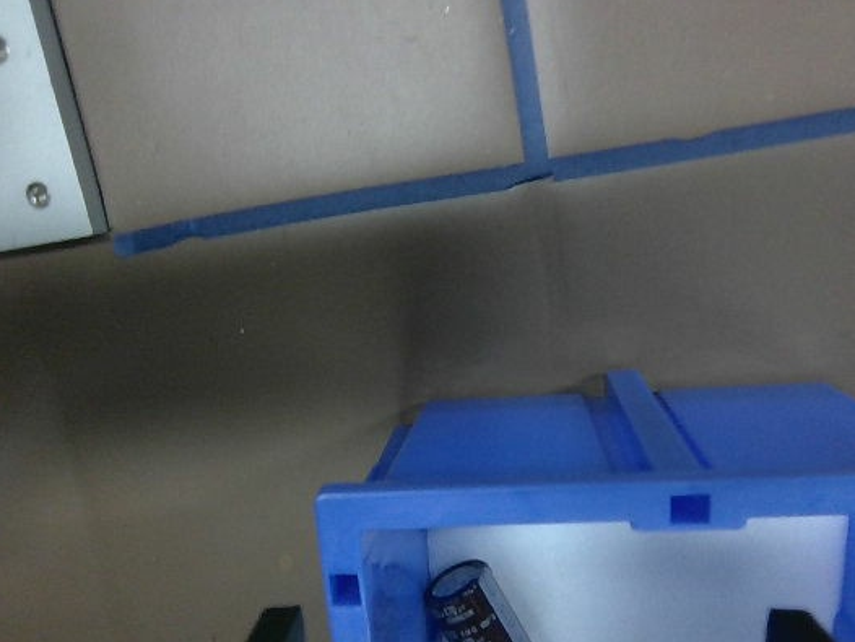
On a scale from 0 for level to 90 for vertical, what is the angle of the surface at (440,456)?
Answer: 88°
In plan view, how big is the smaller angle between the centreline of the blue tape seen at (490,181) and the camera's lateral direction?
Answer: 10°
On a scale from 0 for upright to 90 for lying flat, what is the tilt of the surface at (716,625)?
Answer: 89°
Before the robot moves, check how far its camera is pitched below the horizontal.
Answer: 79°
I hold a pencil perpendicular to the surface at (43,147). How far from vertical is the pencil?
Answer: 2°
